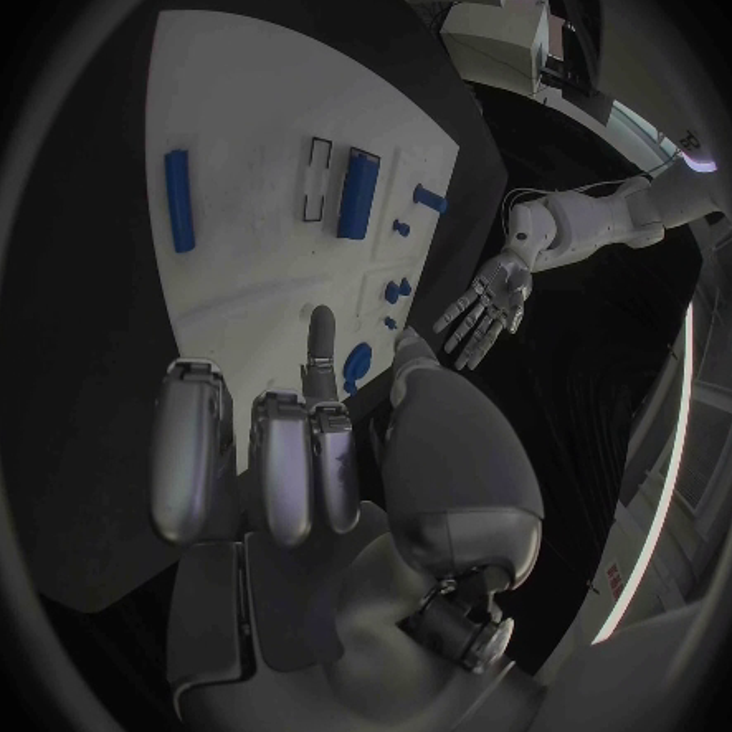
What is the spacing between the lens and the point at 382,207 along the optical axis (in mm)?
234

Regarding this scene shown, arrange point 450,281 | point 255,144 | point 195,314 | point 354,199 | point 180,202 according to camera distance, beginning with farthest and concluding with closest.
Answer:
point 450,281
point 354,199
point 195,314
point 255,144
point 180,202

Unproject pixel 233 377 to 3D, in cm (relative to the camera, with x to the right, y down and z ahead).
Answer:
(-12.2, 0.8, 18.3)

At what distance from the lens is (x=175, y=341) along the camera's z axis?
0.444 ft

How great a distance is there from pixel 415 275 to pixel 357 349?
150mm

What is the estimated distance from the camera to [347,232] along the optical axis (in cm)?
18.8

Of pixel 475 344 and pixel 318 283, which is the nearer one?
pixel 318 283

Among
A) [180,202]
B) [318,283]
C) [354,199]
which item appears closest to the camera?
[180,202]

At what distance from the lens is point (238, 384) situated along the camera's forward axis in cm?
19.2

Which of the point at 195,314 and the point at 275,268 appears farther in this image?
the point at 275,268

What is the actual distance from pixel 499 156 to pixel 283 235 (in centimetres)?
58.4

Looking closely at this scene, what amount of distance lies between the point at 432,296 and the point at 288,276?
377 mm

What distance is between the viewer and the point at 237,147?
10.5cm

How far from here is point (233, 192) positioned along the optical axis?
11.9 cm

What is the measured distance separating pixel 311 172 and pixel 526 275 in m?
0.348

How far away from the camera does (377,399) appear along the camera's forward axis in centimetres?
55.7

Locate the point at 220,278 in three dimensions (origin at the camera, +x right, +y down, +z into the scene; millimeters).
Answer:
(-110, -55, 143)

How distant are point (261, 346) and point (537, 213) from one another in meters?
0.457

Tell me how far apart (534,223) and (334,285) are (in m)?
0.355

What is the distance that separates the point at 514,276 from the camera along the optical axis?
32.2 cm

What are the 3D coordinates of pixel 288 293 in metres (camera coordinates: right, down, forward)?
(-0.070, -0.053, 0.189)

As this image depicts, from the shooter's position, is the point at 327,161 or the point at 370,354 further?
the point at 370,354

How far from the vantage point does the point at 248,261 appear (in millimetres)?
156
